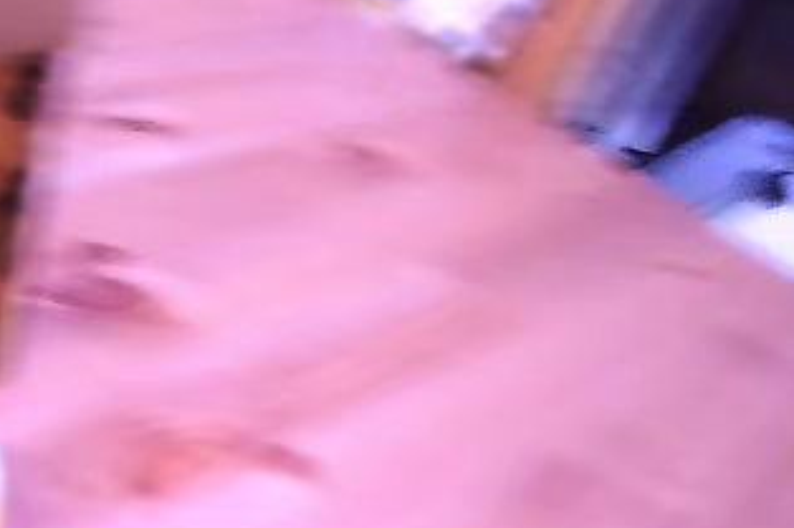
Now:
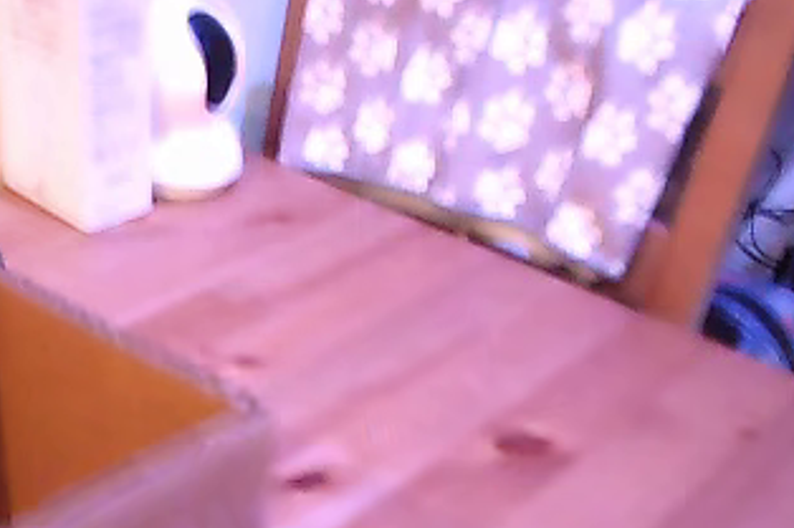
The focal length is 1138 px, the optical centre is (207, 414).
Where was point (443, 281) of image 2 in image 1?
[298, 19]
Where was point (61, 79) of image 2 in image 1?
out of view
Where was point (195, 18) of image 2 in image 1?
out of view
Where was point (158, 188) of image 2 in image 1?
out of view
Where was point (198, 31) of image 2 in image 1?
out of view
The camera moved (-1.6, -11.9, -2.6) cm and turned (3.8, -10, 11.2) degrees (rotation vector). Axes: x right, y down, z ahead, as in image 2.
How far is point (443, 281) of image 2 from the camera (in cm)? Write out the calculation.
Match in image 1: (298, 19)
Lens distortion: small
With the camera's turn undone = (298, 19) rotated by (-3.8, 10, -11.2) degrees = (425, 64)
Parallax in y = 64 - 281 = -217 px
Pixels from centre = 64 - 414 = -350 px
Depth = (focal length × move down - pixels from centre × move ahead) / parallax = (1138 × (-11.9) - (-350) × (-2.6)) / (-217) = (-13542.2 - 910) / (-217) = -14452.2 / (-217) = 66.6 cm
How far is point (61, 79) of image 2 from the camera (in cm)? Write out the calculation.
Match in image 1: out of view, so can't triangulate
Estimated depth ≈ 66.3 cm
